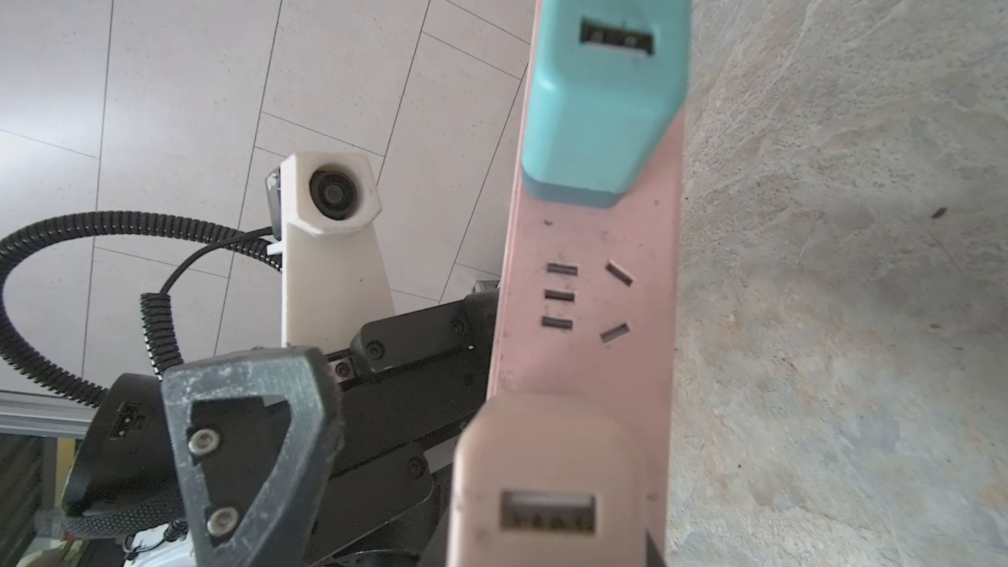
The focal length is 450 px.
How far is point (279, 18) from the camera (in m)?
0.457
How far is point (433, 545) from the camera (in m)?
0.078
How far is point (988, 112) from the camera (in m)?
0.164
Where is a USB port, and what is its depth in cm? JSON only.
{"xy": [604, 35], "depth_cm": 7.4}
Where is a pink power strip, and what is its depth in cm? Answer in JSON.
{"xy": [590, 264], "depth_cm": 10.5}
